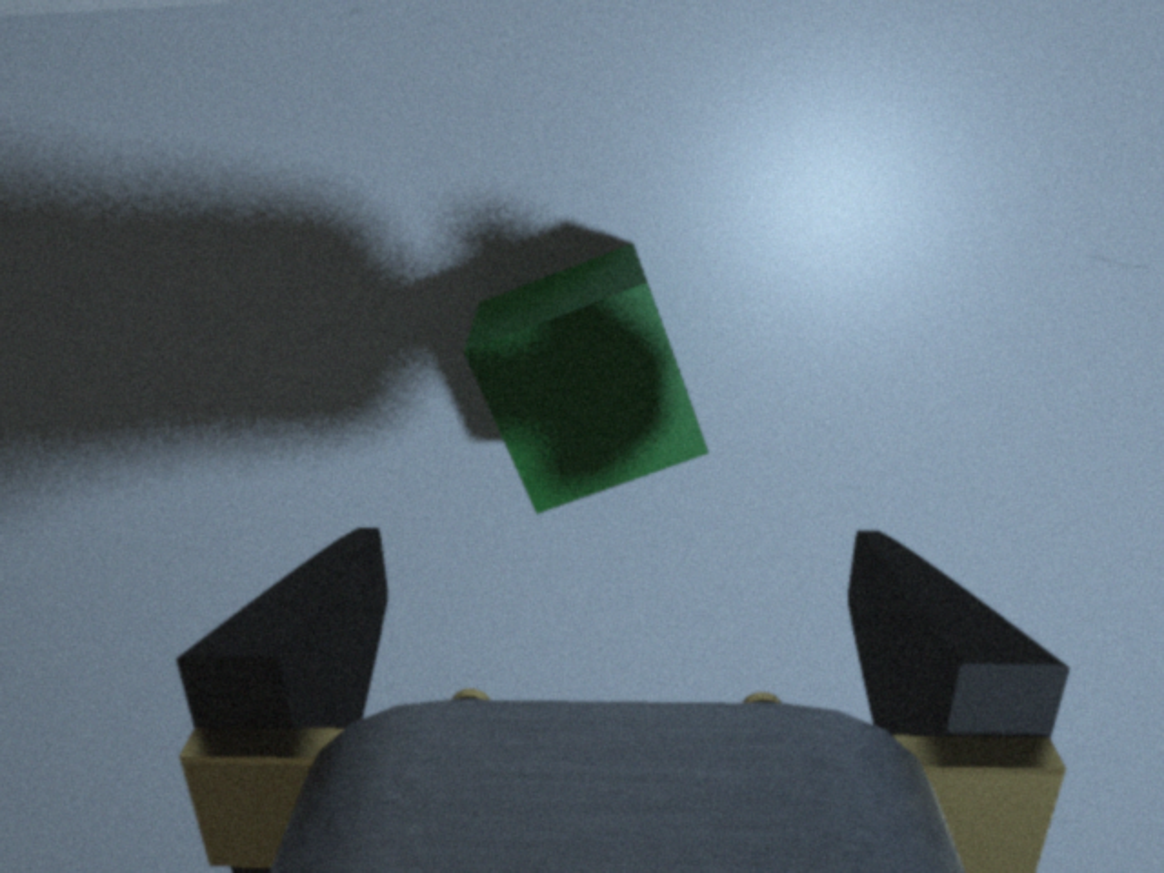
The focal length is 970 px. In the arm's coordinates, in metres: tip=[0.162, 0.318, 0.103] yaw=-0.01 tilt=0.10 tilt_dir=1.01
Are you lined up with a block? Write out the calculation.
Block: pixel (582, 381)
Spot straight below the gripper: (601, 416)
Error right in the image ≈ -0.004 m
Error up in the image ≈ 0.010 m
Image right, in the arm's axes = (cos(yaw), sin(yaw)) = (cos(-0.01), sin(-0.01)) = (1.000, -0.010)
Image up, in the arm's axes = (-sin(yaw), cos(yaw)) = (0.010, 1.000)
Move = error right × image right + error up × image up = -0.004 × (1.000, -0.010) + 0.010 × (0.010, 1.000) = (-0.004, 0.010) m
New position = tip + move = (0.162, 0.318) + (-0.004, 0.010) = (0.158, 0.328) m
Distance to move = √((-0.004)² + 0.010²) = 0.011 m
Lined up (within 0.02 m)? 0.011 < 0.02, so yes
